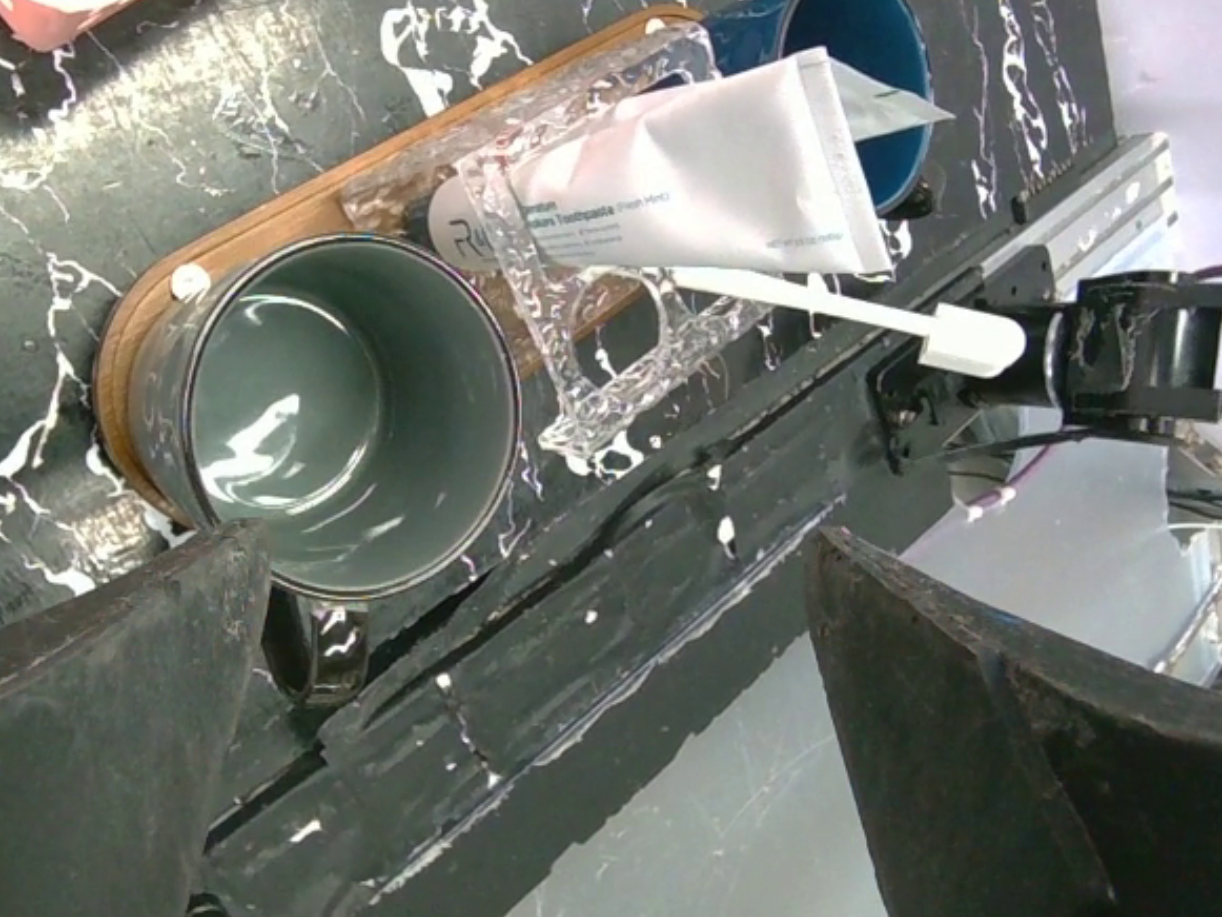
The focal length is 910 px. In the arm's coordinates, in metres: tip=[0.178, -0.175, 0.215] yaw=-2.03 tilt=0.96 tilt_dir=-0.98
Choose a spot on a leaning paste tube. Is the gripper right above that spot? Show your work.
Leaning paste tube: at (682, 186)
Going straight down, the gripper lands at: (228, 455)
Offset right in the picture ≈ 0.068 m
Offset up in the picture ≈ 0.070 m
Picture right, in the arm's axes = (cos(yaw), sin(yaw)) = (cos(-2.03), sin(-2.03)) = (-0.443, -0.896)
Picture up, in the arm's axes = (-sin(yaw), cos(yaw)) = (0.896, -0.443)
Move = offset right * picture right + offset up * picture up = 0.068 * (-0.443, -0.896) + 0.070 * (0.896, -0.443) = (0.033, -0.092) m
New position = tip + move = (0.178, -0.175) + (0.033, -0.092) = (0.211, -0.267) m
Distance to move = sqrt(0.033^2 + (-0.092)^2) = 0.098 m
Lined up (within 0.02 m)? 0.098 >= 0.02, so no
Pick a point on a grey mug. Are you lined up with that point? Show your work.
Grey mug: at (345, 406)
Going straight down, the gripper lands at: (228, 455)
Offset right in the picture ≈ 0.038 m
Offset up in the picture ≈ 0.014 m
Picture right, in the arm's axes = (cos(yaw), sin(yaw)) = (cos(-2.03), sin(-2.03)) = (-0.443, -0.896)
Picture up, in the arm's axes = (-sin(yaw), cos(yaw)) = (0.896, -0.443)
Move = offset right * picture right + offset up * picture up = 0.038 * (-0.443, -0.896) + 0.014 * (0.896, -0.443) = (-0.004, -0.040) m
New position = tip + move = (0.178, -0.175) + (-0.004, -0.040) = (0.174, -0.215) m
Distance to move = sqrt((-0.004)^2 + (-0.040)^2) = 0.040 m
Lined up (within 0.02 m)? 0.040 >= 0.02, so no
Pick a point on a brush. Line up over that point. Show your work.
Brush: at (850, 308)
Going straight down, the gripper lands at: (228, 455)
Offset right in the picture ≈ 0.164 m
Offset up in the picture ≈ 0.047 m
Picture right, in the arm's axes = (cos(yaw), sin(yaw)) = (cos(-2.03), sin(-2.03)) = (-0.443, -0.896)
Picture up, in the arm's axes = (-sin(yaw), cos(yaw)) = (0.896, -0.443)
Move = offset right * picture right + offset up * picture up = 0.164 * (-0.443, -0.896) + 0.047 * (0.896, -0.443) = (-0.031, -0.168) m
New position = tip + move = (0.178, -0.175) + (-0.031, -0.168) = (0.147, -0.343) m
Distance to move = sqrt((-0.031)^2 + (-0.168)^2) = 0.171 m
Lined up before the move (within 0.02 m)? 0.171 >= 0.02, so no
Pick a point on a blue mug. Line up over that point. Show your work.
Blue mug: at (850, 28)
Going straight down, the gripper lands at: (228, 455)
Offset right in the picture ≈ 0.218 m
Offset up in the picture ≈ 0.157 m
Picture right, in the arm's axes = (cos(yaw), sin(yaw)) = (cos(-2.03), sin(-2.03)) = (-0.443, -0.896)
Picture up, in the arm's axes = (-sin(yaw), cos(yaw)) = (0.896, -0.443)
Move = offset right * picture right + offset up * picture up = 0.218 * (-0.443, -0.896) + 0.157 * (0.896, -0.443) = (0.044, -0.265) m
New position = tip + move = (0.178, -0.175) + (0.044, -0.265) = (0.222, -0.440) m
Distance to move = sqrt(0.044^2 + (-0.265)^2) = 0.269 m
Lined up before the move (within 0.02 m)? 0.269 >= 0.02, so no
